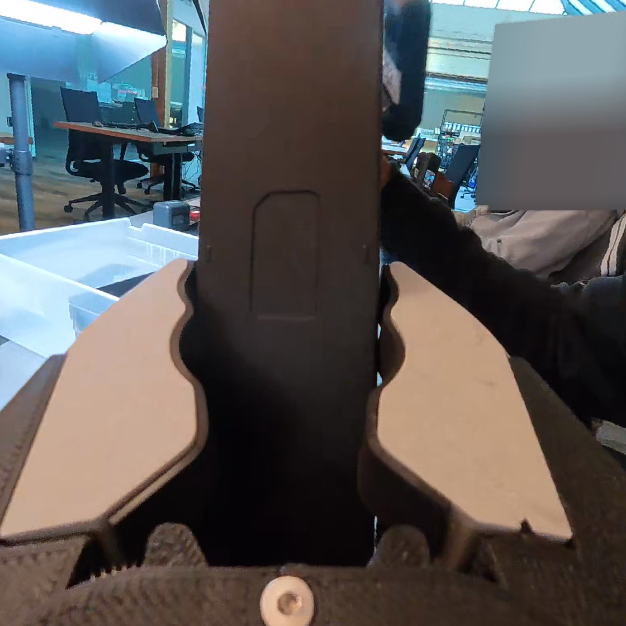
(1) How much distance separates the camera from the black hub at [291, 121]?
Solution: Approx. 108 mm
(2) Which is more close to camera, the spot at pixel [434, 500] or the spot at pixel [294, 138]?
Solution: The spot at pixel [434, 500]
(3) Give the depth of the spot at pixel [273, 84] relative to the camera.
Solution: Approx. 109 mm
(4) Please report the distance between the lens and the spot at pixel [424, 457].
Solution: Approx. 73 mm
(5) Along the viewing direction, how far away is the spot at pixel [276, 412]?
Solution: Approx. 110 mm
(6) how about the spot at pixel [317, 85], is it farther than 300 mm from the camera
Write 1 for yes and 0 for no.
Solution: 0
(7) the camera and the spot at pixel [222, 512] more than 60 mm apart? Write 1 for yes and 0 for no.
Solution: 1
